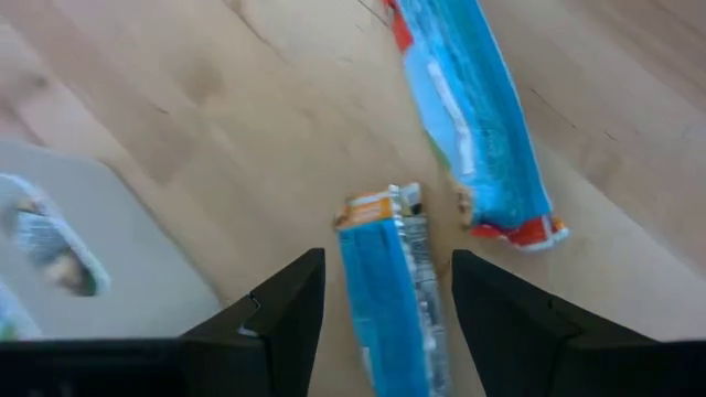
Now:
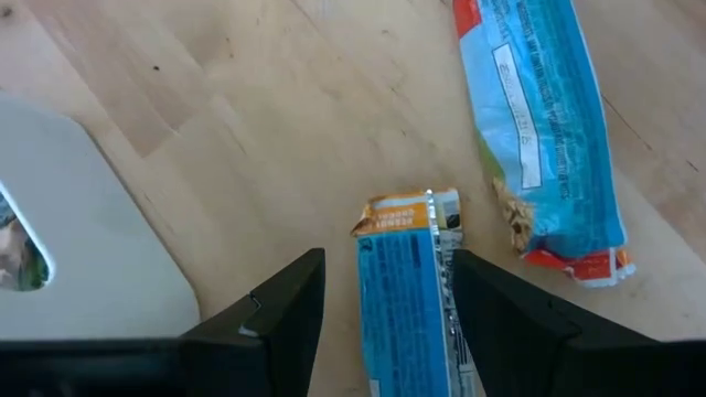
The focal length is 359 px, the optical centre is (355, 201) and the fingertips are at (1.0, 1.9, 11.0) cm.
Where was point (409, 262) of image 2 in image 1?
[381, 246]
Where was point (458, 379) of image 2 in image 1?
[431, 337]
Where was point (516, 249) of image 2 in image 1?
[464, 226]
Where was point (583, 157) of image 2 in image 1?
[504, 144]
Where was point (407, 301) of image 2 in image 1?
[384, 279]
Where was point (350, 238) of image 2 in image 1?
[332, 232]
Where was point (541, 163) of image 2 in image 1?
[473, 153]
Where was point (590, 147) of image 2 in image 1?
[510, 135]
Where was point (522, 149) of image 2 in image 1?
[460, 143]
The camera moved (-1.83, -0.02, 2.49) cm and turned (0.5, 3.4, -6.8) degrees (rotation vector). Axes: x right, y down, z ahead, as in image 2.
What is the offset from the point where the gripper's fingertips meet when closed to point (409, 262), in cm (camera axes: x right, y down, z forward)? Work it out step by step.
In image 1: (381, 246)
Lens distortion: small
Corrected for the turn = (381, 246) rotated by (-0.5, -3.4, 6.8) degrees = (354, 251)
Disparity in x = 354 - 409 = -55 px
Pixels from centre = 354 - 355 = -1 px
Depth = (focal length · move right - pixels from centre · move ahead) / disparity = (359 · (-1.83) - (-1) · 2.49) / (-55) = (-656.97 - (-2.49)) / (-55) = -654.48 / (-55) = 11.9 cm
Right of the camera = (x - centre x) · depth / focal length = (409 - 355) · 11.9 / 359 = 1.8 cm
Down from the camera = (y - centre y) · depth / focal length = (262 - 201) · 11.9 / 359 = 2.0 cm
Offset = (right, down, depth) - fingertips = (1.8, 2.0, 11.9) - (1.0, 1.9, 11.0) = (0.8, 0.1, 0.9) cm
Between the fingers? maybe
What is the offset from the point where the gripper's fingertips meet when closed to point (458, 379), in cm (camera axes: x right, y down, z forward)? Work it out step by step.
In image 1: (431, 337)
Lens distortion: small
Corrected for the turn = (431, 337) rotated by (-0.5, -3.4, 6.8) degrees = (393, 346)
Disparity in x = 393 - 458 = -65 px
Pixels from centre = 393 - 355 = 38 px
Depth = (focal length · move right - pixels from centre · move ahead) / disparity = (359 · (-1.83) - 38 · 2.49) / (-65) = (-656.97 - 94.62) / (-65) = -751.59 / (-65) = 11.6 cm
Right of the camera = (x - centre x) · depth / focal length = (458 - 355) · 11.6 / 359 = 3.3 cm
Down from the camera = (y - centre y) · depth / focal length = (379 - 201) · 11.6 / 359 = 5.8 cm
Offset = (right, down, depth) - fingertips = (3.3, 5.8, 11.6) - (1.0, 1.9, 11.0) = (2.3, 3.9, 0.6) cm
Between the fingers? no
